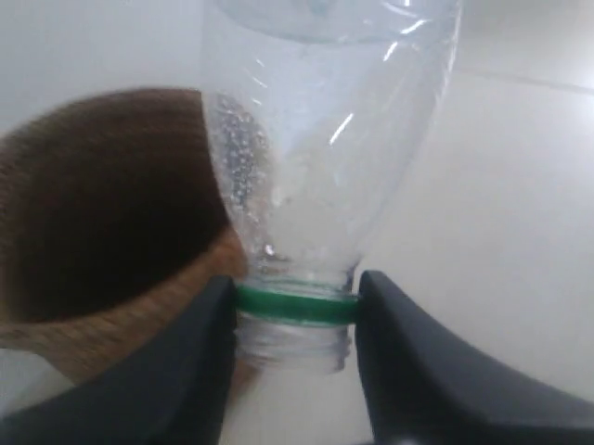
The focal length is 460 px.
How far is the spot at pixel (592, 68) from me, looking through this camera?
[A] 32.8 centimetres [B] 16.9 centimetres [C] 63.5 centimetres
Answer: C
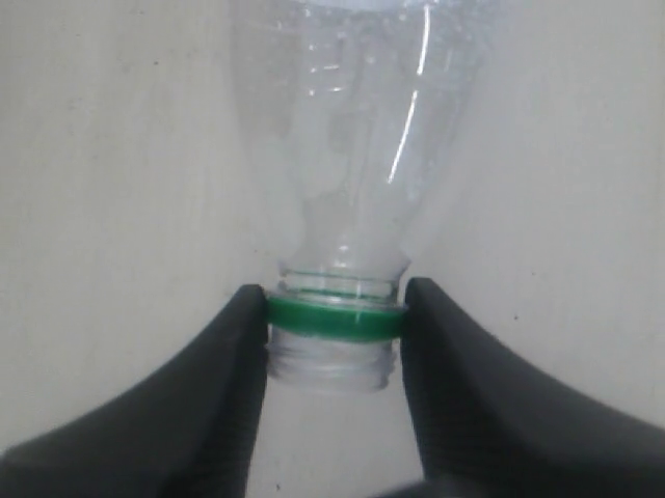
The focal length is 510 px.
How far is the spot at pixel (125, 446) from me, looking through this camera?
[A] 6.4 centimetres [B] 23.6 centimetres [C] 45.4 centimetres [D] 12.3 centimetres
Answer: A
